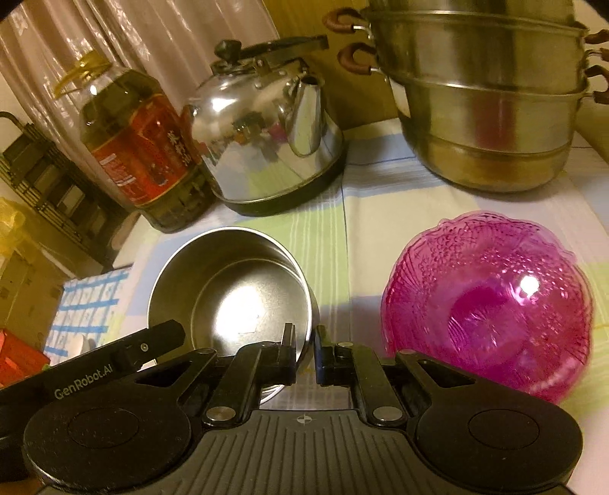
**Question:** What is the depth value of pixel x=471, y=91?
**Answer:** 19.7 cm

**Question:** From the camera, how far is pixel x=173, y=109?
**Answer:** 38.3 cm

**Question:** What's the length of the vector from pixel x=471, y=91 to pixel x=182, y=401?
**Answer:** 30.3 cm

